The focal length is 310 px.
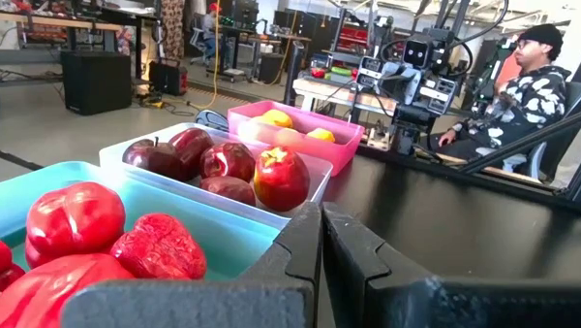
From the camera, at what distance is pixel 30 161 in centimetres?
213.1

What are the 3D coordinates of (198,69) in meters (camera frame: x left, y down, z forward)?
(1.557, -1.609, 5.351)

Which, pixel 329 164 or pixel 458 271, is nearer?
pixel 458 271

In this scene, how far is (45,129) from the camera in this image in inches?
103.93

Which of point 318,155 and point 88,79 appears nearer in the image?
point 318,155

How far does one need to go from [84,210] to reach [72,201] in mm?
13

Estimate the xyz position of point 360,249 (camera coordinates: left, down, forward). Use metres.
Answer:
(-0.016, 0.019, 0.070)

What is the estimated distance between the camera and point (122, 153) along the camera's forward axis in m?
0.384

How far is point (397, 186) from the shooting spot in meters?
0.592

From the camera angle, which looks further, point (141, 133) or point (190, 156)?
point (141, 133)

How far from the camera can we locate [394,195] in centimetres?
55.3

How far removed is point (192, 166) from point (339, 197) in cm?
23.5

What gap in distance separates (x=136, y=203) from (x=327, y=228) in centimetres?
29.1

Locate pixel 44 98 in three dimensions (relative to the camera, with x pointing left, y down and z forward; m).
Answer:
(2.610, -0.693, 3.319)

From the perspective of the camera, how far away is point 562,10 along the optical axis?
10.880ft

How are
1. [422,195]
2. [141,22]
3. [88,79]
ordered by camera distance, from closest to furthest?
[422,195] < [88,79] < [141,22]

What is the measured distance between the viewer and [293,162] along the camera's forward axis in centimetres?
40.7

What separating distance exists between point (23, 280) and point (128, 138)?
2906mm

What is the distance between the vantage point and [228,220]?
0.297 meters

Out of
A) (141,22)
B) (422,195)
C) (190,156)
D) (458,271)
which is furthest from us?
(141,22)

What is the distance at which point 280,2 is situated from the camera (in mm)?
5017

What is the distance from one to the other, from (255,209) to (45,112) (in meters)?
3.579

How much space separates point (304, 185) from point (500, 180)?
0.513 metres
